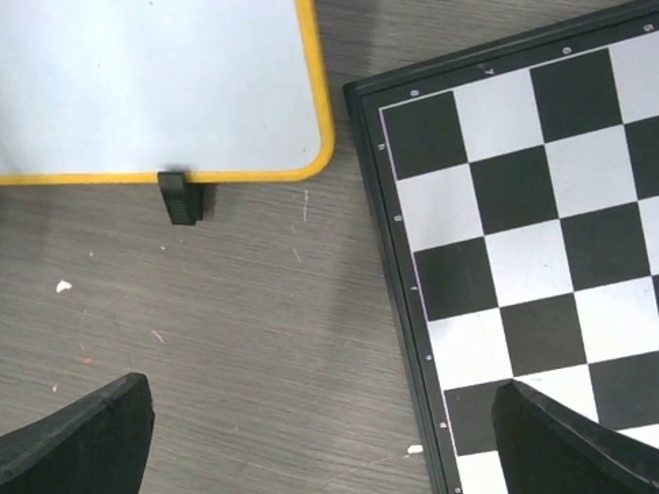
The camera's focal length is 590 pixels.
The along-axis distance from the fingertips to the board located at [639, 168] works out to 0.144 metres.
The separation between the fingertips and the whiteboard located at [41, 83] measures 0.214 metres.
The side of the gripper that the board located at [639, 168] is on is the right.
